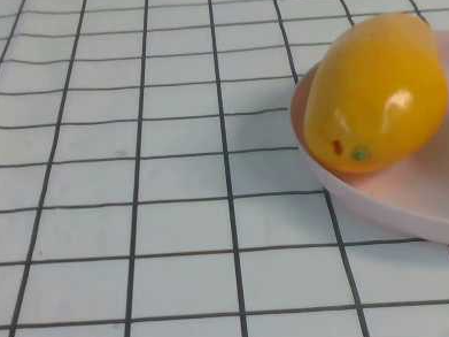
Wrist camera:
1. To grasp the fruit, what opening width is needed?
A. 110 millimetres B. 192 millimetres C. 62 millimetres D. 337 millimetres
C
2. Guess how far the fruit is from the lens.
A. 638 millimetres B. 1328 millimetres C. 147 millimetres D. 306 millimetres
D
